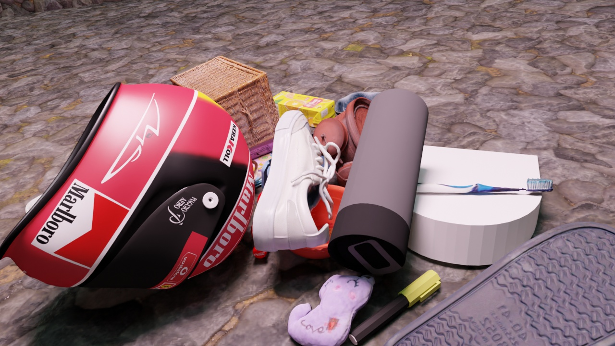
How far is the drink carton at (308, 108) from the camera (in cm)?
89.8
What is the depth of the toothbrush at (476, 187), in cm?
56.2
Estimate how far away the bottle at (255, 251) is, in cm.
60.5
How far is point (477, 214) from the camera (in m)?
0.591
